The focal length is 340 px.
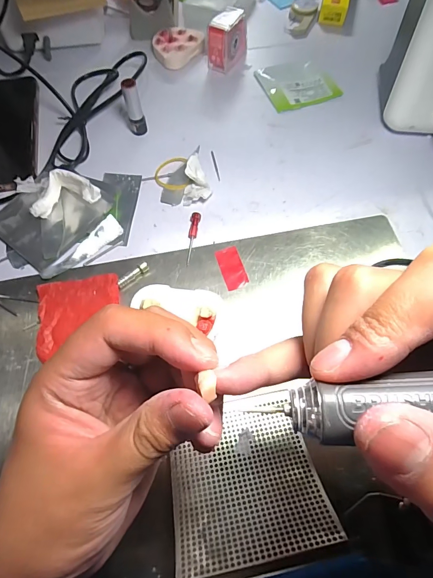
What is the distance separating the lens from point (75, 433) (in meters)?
0.146

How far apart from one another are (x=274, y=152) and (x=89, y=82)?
0.840 feet

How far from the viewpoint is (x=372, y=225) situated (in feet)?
1.138

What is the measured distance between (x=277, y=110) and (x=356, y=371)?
0.401m

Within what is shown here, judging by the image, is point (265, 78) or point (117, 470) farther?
point (265, 78)

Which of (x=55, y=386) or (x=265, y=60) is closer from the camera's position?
(x=55, y=386)

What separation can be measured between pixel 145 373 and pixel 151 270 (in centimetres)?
15.9

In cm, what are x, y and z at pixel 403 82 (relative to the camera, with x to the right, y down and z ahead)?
(19.6, -21.7, 35.5)

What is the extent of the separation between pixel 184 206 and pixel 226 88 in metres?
0.193

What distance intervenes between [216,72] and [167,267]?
29.1 cm

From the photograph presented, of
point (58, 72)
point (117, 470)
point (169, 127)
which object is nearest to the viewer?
point (117, 470)

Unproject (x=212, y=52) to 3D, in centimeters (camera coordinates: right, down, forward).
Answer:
(-0.5, -29.5, 42.5)

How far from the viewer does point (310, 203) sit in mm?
357

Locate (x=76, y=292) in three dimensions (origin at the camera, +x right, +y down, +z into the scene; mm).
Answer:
(-127, 4, 307)

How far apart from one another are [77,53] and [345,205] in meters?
0.415

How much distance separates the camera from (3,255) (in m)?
0.333

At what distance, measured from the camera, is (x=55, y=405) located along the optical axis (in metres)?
0.146

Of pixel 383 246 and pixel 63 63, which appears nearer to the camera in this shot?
pixel 383 246

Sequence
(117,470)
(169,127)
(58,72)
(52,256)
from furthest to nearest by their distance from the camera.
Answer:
(58,72) > (169,127) > (52,256) > (117,470)

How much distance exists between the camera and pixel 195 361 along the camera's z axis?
131 mm

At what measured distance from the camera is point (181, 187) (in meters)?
0.363

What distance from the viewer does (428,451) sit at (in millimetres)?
83

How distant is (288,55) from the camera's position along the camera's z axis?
461 mm
